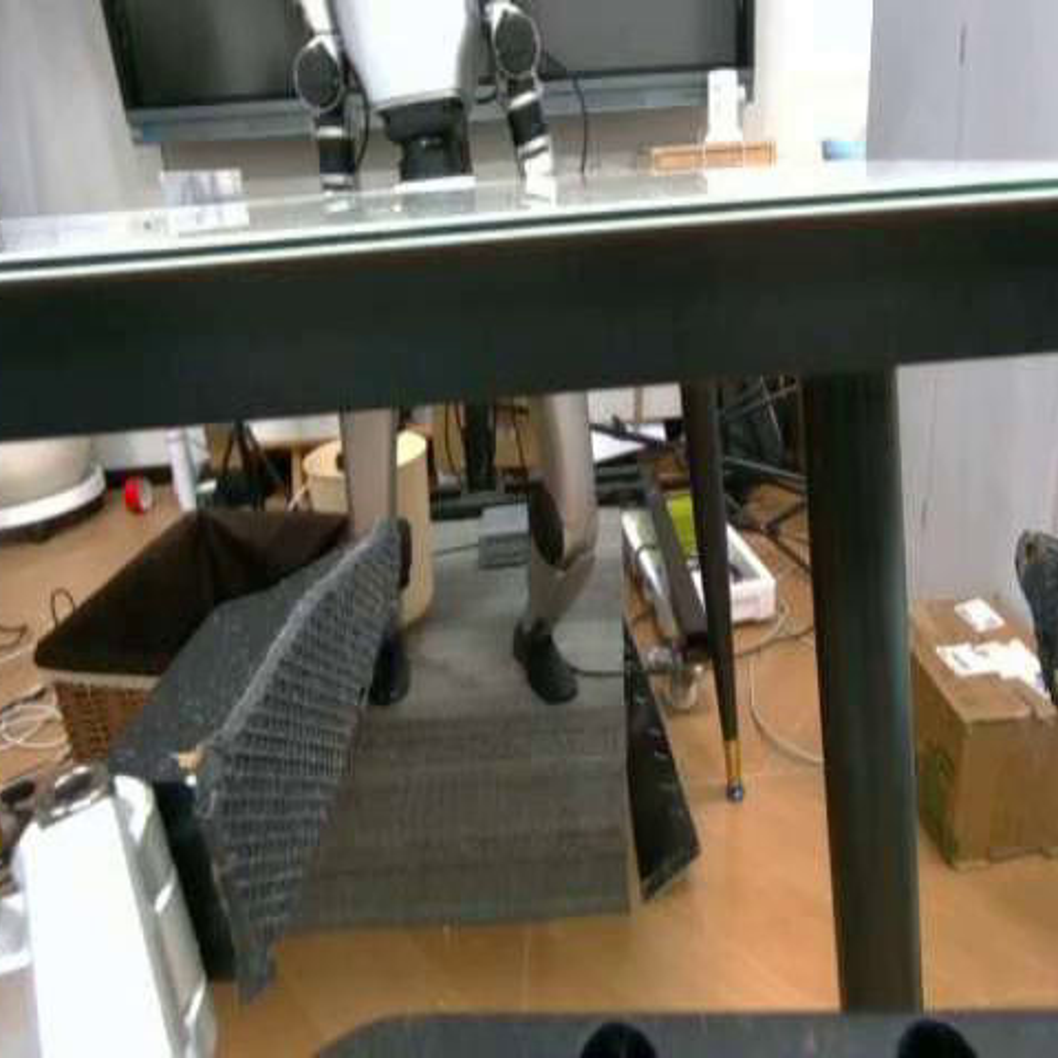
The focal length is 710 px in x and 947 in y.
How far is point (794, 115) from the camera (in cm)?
244.6
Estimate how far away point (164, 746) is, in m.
0.074
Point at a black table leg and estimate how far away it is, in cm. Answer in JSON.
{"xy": [860, 686], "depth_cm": 35.3}
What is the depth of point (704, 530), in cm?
102.8
